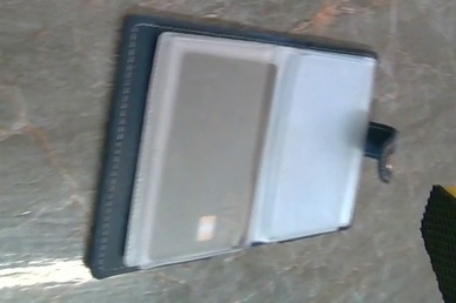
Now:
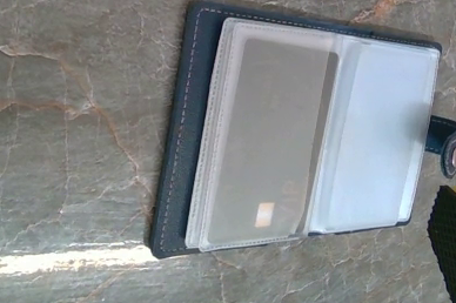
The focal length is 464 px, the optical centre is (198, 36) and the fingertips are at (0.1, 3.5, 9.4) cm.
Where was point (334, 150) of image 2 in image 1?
[275, 160]
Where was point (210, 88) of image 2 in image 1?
[147, 103]
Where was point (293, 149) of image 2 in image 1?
[234, 161]
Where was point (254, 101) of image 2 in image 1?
[193, 115]
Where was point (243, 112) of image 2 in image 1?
[183, 126]
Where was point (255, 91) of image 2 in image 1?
[194, 104]
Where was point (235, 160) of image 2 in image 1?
[175, 175]
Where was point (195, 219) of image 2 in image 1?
[134, 236]
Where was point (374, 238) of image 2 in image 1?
[317, 244]
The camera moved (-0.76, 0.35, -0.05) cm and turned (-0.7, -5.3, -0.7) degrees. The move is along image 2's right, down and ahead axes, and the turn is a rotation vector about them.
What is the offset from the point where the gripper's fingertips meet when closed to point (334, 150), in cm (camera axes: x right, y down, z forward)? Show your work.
Match in image 1: (275, 160)
Lens distortion: small
With the camera's turn undone = (275, 160) rotated by (0.7, 5.3, 0.7) degrees = (318, 158)
Disparity in x = 318 - 334 = -16 px
Pixels from centre = 318 - 198 = 120 px
Depth = (focal length * move right - pixels from centre * move ahead) / disparity = (464 * (-0.76) - 120 * (-0.05)) / (-16) = (-352.64 - (-6)) / (-16) = -346.64 / (-16) = 21.7 cm
Right of the camera = (x - centre x) * depth / focal length = (334 - 198) * 21.7 / 464 = 6.4 cm
Down from the camera = (y - centre y) * depth / focal length = (150 - 36) * 21.7 / 464 = 5.3 cm
Offset = (right, down, depth) - fingertips = (6.4, 5.3, 21.7) - (0.1, 3.5, 9.4) = (6.3, 1.8, 12.3) cm
Would closing now pinch that exact spot? no
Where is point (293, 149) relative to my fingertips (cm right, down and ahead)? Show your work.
Match in image 1: (234, 161)
Lens distortion: small
With the camera's turn undone = (234, 161) rotated by (0.7, 5.3, 0.7) degrees = (276, 157)
Disparity in x = 276 - 293 = -17 px
Pixels from centre = 276 - 198 = 78 px
Depth = (focal length * move right - pixels from centre * move ahead) / disparity = (464 * (-0.76) - 78 * (-0.05)) / (-17) = (-352.64 - (-3.9)) / (-17) = -348.74 / (-17) = 20.5 cm
Right of the camera = (x - centre x) * depth / focal length = (293 - 198) * 20.5 / 464 = 4.2 cm
Down from the camera = (y - centre y) * depth / focal length = (149 - 36) * 20.5 / 464 = 5.0 cm
Offset = (right, down, depth) - fingertips = (4.2, 5.0, 20.5) - (0.1, 3.5, 9.4) = (4.1, 1.5, 11.1) cm
Would closing now pinch that exact spot? no
